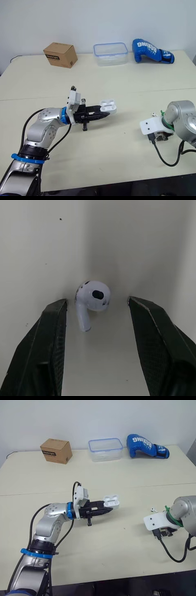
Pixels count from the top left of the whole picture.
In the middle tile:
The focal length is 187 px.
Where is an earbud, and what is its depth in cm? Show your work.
Position in the image: (94, 295)
Opposite edges: (78, 316), (103, 283)
Apparent span = √((103 - 78)² + (316 - 283)²) = 41 px
Real span ≈ 2.2 cm
Distance from the camera = focal length · real span / apparent span = 187 · 2.2 / 41 = 10.0 cm
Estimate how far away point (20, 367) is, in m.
0.059
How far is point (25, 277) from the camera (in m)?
0.095
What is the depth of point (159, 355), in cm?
6.4
